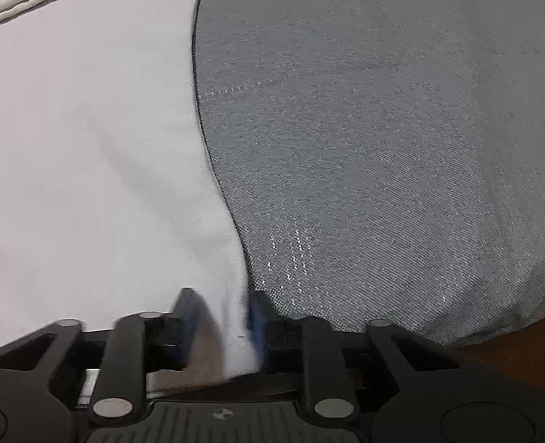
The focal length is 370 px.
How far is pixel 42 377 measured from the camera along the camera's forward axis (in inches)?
2.28

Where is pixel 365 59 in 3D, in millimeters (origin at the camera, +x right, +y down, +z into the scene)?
(61, -100, 215)

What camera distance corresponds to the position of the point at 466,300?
0.161 metres

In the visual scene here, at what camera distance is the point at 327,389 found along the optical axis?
2.58 inches

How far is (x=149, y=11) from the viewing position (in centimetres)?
23.5

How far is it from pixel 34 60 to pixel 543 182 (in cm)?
36.2

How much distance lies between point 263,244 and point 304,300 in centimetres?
3.2

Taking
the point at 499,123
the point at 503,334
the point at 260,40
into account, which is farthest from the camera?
the point at 260,40

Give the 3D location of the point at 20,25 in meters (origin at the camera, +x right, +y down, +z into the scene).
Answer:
(-0.220, -0.178, 0.248)

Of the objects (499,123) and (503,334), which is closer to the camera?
(503,334)

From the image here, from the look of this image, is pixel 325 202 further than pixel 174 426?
Yes

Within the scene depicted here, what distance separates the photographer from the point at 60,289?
165 mm

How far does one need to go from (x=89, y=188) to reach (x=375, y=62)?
7.26 inches

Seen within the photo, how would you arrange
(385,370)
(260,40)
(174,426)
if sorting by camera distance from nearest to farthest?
(174,426) → (385,370) → (260,40)

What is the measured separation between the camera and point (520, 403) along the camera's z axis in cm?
5.4

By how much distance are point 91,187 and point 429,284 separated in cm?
17.9

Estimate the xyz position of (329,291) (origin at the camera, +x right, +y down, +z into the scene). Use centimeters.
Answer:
(2.6, 3.1, 16.5)

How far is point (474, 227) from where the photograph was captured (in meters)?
0.173

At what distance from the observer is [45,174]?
0.190 metres

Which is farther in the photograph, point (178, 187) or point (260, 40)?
point (260, 40)

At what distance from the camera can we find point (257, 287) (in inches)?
6.48

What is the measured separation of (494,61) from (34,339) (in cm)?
29.4

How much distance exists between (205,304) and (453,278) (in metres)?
0.116
